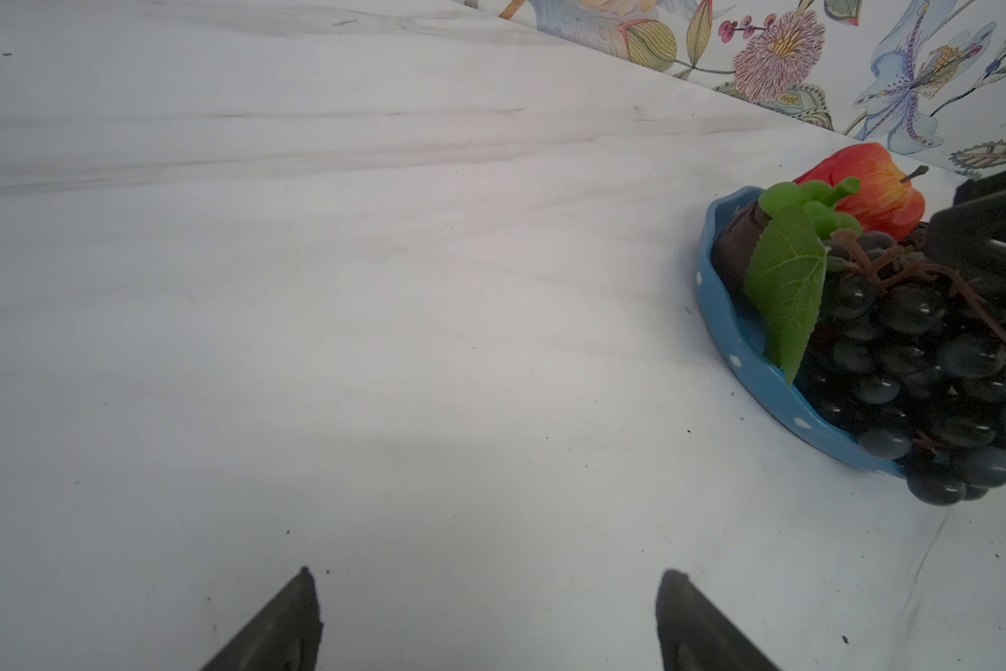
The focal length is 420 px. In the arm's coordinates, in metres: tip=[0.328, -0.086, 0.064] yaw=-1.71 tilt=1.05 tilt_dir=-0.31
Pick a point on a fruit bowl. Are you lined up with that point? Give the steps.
Fruit bowl: at (732, 322)
Going straight down, the gripper lands at: (443, 609)
Error right in the picture ≈ 0.141 m
Error up in the picture ≈ 0.123 m
Picture right, in the arm's axes = (cos(yaw), sin(yaw)) = (cos(-1.71), sin(-1.71)) = (-0.139, -0.990)
Picture up, in the arm's axes = (-sin(yaw), cos(yaw)) = (0.990, -0.139)
Move = error right × picture right + error up × picture up = 0.141 × (-0.139, -0.990) + 0.123 × (0.990, -0.139) = (0.102, -0.157) m
Goal = tip + move = (0.328, -0.086) + (0.102, -0.157) = (0.430, -0.243) m
Distance to move = √(0.102² + (-0.157)²) = 0.187 m
Lined up (within 0.02 m)? 0.187 ≥ 0.02, so no
